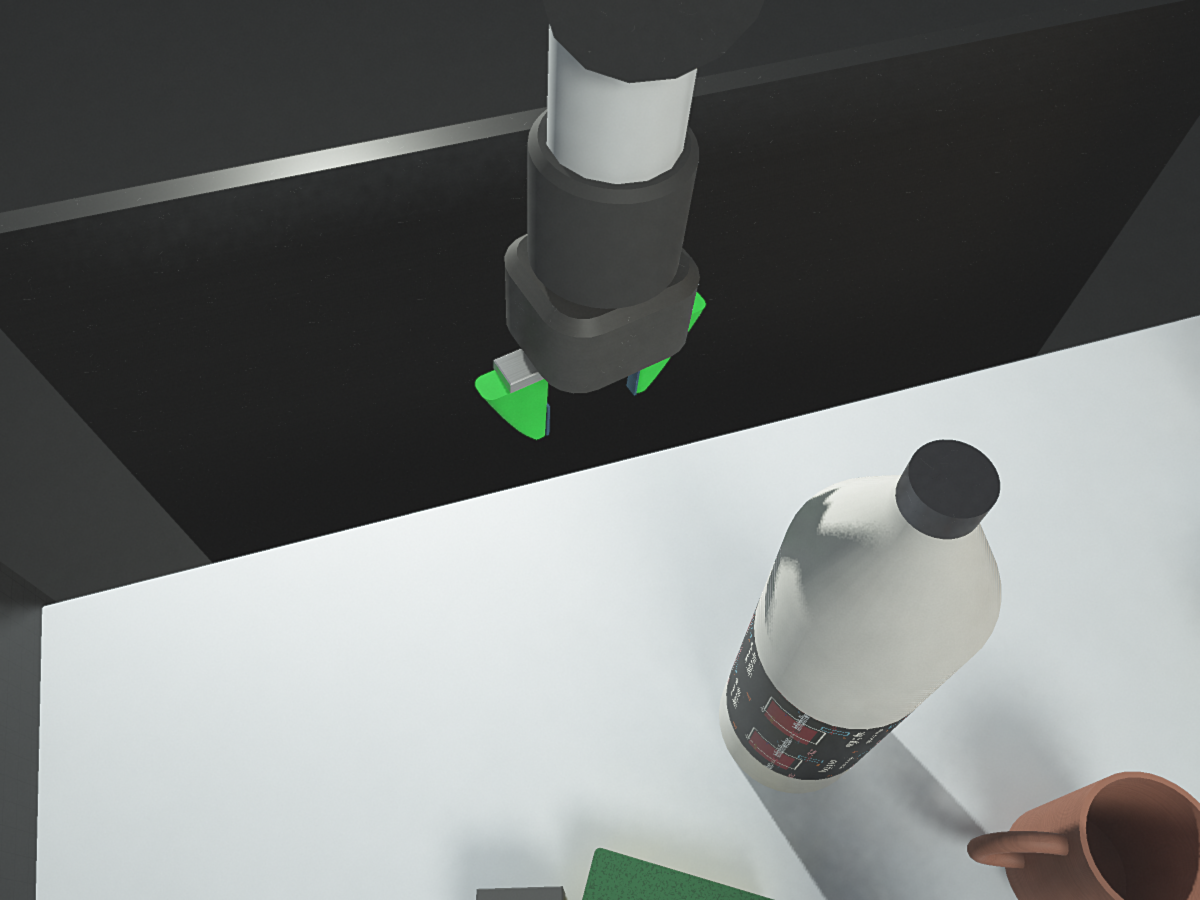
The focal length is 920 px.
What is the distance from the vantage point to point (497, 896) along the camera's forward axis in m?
0.480

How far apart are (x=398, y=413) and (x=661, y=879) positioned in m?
0.562

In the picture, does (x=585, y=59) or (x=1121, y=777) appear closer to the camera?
(x=585, y=59)

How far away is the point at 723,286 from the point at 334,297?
0.369 meters

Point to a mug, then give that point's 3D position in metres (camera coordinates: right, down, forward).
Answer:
[1122,841], at (0.296, 0.222, 0.521)

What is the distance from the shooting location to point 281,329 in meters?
0.778

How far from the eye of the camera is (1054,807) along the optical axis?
0.490m

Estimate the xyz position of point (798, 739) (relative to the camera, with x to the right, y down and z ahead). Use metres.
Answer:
(0.098, 0.143, 0.453)

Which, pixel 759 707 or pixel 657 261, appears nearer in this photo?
pixel 657 261

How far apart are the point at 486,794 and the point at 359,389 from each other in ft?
1.473

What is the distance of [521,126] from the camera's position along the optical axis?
26.65 inches

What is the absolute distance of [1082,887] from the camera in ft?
1.481

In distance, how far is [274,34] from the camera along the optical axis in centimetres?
207.0

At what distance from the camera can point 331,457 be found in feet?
3.142

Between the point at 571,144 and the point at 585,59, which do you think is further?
the point at 571,144

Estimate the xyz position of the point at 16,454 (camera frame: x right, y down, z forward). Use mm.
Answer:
(-960, 7, 1513)

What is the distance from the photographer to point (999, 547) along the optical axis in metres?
0.631

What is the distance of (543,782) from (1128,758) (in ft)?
1.167
